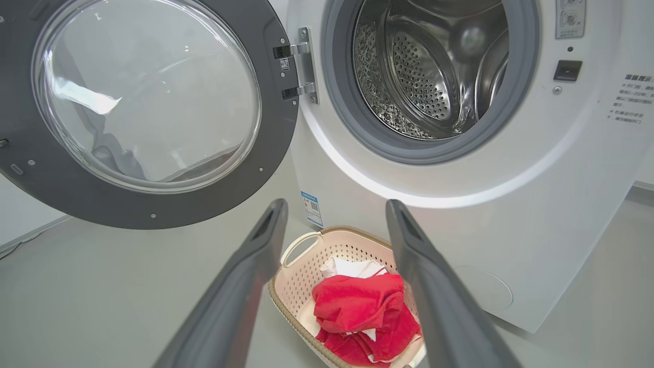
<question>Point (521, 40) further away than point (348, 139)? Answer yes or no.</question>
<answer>no</answer>
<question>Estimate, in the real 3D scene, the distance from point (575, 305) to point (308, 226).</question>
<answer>63 cm</answer>
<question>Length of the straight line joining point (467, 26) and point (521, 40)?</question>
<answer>38 cm</answer>
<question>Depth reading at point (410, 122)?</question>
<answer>70 cm</answer>
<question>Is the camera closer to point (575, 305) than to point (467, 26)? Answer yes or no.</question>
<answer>yes</answer>
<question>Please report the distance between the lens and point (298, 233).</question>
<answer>73 cm</answer>
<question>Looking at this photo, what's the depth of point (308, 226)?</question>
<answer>75 cm</answer>
